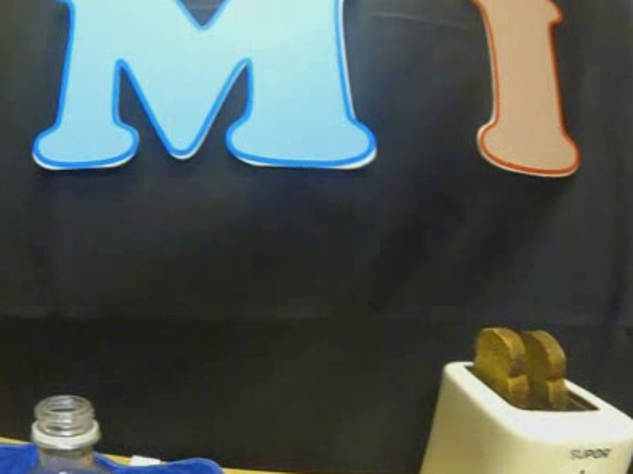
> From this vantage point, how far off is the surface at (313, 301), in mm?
530
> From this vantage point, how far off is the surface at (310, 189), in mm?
527
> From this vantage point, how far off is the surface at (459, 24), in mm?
559
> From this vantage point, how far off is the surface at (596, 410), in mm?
338
